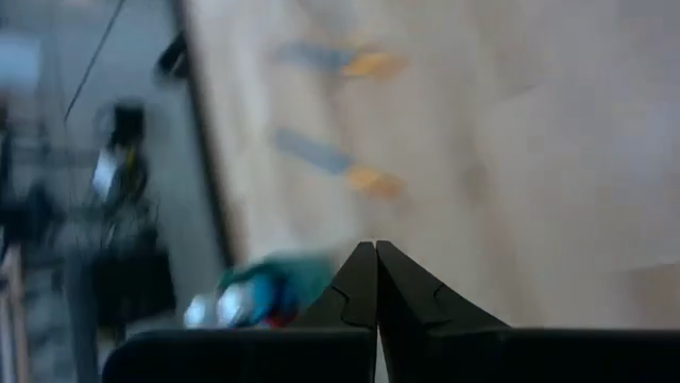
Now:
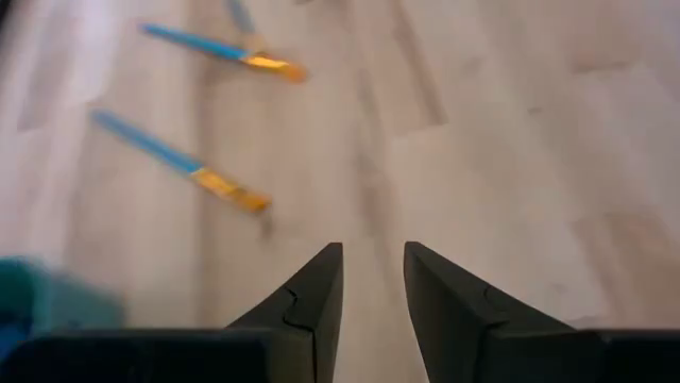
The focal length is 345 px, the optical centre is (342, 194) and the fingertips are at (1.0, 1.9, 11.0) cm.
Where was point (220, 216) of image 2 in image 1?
[368, 200]
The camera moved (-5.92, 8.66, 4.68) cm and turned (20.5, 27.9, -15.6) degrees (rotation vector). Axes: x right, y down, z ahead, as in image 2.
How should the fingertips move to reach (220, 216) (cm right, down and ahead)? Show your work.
Same point in image 1: (368, 200)
Lens distortion: small
With the camera's turn undone = (368, 200) rotated by (-20.5, -27.9, 15.6) degrees = (164, 320)
Disparity in y = 320 − 216 = 104 px
Pixels from centre = 320 − 194 = 126 px
Depth = (focal length × move down − pixels from centre × move ahead) ÷ disparity = (345 × 8.66 − 126 × 4.68) ÷ 104 = (2987.7 − 589.68) ÷ 104 = 2398.02 ÷ 104 = 23.1 cm
Right of the camera = (x − centre x) × depth ÷ focal length = (220 − 342) × 23.1 ÷ 345 = -8.2 cm
Down from the camera = (y − centre y) × depth ÷ focal length = (216 − 194) × 23.1 ÷ 345 = 1.5 cm
Offset = (right, down, depth) − fingertips = (-8.2, 1.5, 23.1) − (1.0, 1.9, 11.0) = (-9.2, -0.4, 12.1) cm
Would closing now pinch that exact spot? no
